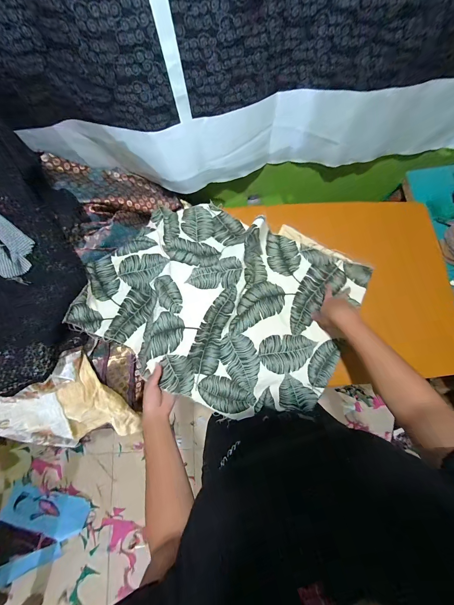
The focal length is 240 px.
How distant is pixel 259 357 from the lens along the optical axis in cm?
57.9

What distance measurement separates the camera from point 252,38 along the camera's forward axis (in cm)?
46.6

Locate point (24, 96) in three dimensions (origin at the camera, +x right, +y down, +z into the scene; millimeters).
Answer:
(-429, -438, 524)

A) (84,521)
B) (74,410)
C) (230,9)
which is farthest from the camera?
(84,521)

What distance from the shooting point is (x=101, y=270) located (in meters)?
0.622

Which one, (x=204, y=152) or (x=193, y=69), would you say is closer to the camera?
(x=193, y=69)

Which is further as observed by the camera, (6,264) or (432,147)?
(432,147)

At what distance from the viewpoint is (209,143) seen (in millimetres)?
701

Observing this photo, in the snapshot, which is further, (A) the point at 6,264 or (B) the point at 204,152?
(B) the point at 204,152

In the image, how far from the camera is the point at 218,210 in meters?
0.683

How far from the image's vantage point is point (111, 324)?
61.0 cm

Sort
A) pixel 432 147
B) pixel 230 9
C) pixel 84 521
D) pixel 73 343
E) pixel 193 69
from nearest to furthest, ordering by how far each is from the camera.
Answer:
pixel 230 9
pixel 193 69
pixel 73 343
pixel 432 147
pixel 84 521

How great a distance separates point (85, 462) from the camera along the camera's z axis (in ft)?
4.082

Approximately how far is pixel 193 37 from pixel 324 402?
1.379 metres

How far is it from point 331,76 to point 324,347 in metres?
0.631

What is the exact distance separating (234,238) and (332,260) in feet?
0.868

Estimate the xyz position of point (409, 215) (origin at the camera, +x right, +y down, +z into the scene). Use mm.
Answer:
(463, -218, 605)

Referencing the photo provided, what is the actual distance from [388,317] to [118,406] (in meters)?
0.858

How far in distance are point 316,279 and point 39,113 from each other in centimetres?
75.7

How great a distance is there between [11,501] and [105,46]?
1.824 metres

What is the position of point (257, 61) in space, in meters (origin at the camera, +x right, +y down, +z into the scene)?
(0.064, -0.500, 0.504)

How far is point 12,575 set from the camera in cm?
114.6

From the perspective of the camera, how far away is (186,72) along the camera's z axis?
1.610 feet
